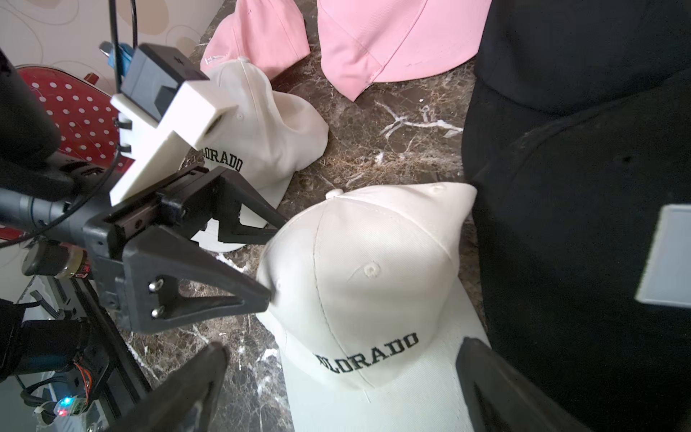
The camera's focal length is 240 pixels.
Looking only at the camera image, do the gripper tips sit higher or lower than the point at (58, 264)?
lower
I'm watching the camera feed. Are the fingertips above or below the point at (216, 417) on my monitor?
above
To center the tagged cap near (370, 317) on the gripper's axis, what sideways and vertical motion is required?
right: 14 mm, then down: 20 mm
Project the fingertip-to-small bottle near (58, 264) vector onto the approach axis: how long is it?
184 mm
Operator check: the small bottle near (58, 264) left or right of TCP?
left
